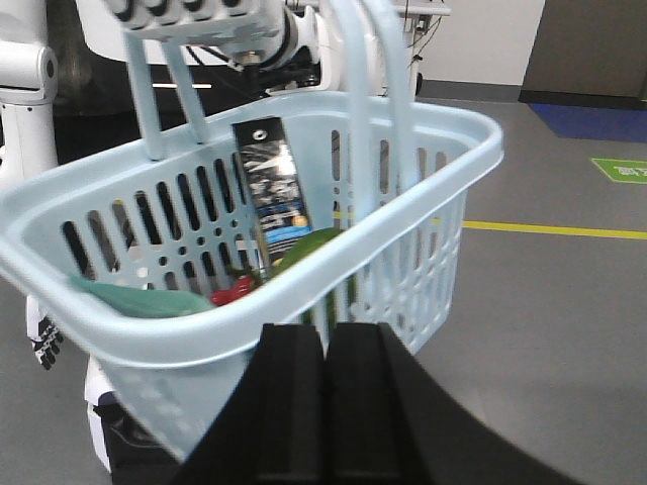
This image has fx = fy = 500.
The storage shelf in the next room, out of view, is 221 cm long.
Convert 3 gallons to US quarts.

3 US gallons is 12 US quarts.

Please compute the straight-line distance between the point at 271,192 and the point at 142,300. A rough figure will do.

18 cm

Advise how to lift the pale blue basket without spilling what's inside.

Keep it level and lift slowly.

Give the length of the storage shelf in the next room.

221 cm

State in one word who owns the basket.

Unknown

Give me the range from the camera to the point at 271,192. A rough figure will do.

42 cm

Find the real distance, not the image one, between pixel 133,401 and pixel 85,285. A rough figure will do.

7 cm

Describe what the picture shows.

A pale blue plastic basket holding a few items, including a dark package and something red, is tilted above a grey floor, with white robotic-looking parts behind it and a dark gripper in the foreground.

